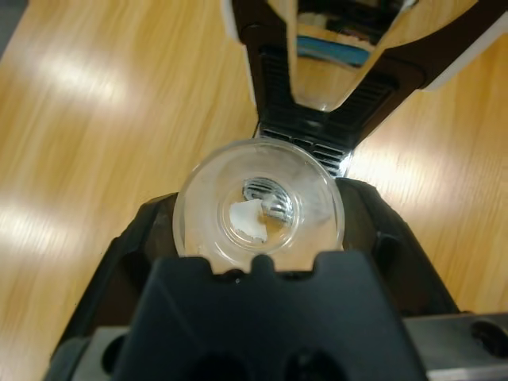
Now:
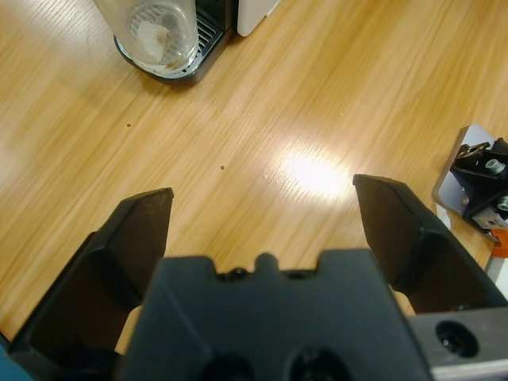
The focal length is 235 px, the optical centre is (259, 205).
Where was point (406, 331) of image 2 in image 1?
on the gripper
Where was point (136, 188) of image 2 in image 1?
hidden
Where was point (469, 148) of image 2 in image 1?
out of view
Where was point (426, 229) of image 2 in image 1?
on the gripper
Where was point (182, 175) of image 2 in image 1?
hidden
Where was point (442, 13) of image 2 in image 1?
out of view
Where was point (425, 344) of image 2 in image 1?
on the gripper
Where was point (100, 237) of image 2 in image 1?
on the gripper
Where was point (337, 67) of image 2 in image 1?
[482, 127]
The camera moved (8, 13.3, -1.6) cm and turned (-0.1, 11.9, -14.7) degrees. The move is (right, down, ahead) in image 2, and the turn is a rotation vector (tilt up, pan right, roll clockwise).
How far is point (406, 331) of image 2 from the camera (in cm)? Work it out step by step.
In image 1: it moves with the camera, so can't triangulate
Depth by eye ≈ 4.2 cm
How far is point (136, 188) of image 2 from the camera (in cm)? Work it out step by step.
In image 1: hidden, so can't triangulate
Depth by eye ≈ 22.6 cm
